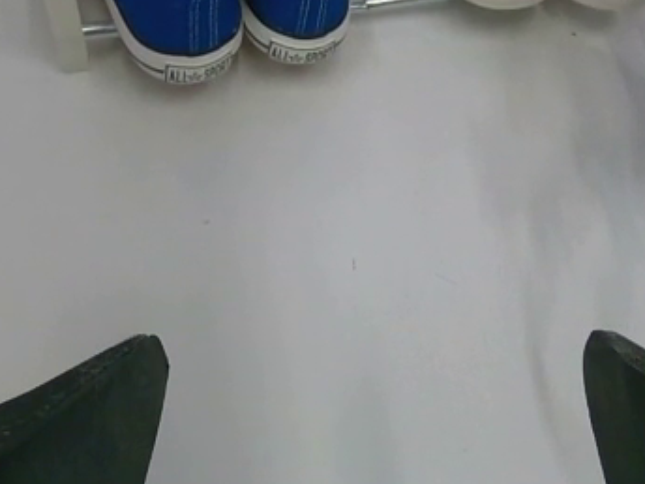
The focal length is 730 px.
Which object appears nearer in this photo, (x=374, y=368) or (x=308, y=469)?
(x=308, y=469)

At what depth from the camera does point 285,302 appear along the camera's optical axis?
400mm

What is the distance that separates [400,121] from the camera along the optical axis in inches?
18.43

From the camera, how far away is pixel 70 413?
0.352 feet

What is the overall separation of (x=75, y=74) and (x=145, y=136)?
0.06 meters

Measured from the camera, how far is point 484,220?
43.8cm

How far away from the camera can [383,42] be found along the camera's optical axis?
49.9 centimetres

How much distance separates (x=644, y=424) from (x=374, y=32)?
42.6 centimetres

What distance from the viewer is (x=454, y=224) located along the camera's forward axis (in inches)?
17.12

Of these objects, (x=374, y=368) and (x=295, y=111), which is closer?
(x=374, y=368)

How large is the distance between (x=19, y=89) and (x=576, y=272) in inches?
13.80

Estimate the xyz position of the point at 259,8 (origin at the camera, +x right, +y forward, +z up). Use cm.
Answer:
(-3.5, 42.1, 13.2)

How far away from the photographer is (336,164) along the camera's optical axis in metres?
0.45

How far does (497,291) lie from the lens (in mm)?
416

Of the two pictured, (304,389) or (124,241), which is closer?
(304,389)

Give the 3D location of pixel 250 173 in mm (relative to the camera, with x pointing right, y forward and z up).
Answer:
(-42, 438, 40)

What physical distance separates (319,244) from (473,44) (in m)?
0.20

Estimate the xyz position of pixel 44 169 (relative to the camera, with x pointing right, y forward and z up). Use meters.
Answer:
(-0.157, 0.425, 0.041)

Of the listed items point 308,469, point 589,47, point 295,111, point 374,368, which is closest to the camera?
point 308,469

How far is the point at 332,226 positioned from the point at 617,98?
0.754ft

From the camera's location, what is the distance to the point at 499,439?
1.228 ft

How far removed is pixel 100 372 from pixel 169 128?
0.34 metres

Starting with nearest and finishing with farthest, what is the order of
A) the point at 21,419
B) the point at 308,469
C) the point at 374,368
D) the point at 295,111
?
the point at 21,419 → the point at 308,469 → the point at 374,368 → the point at 295,111
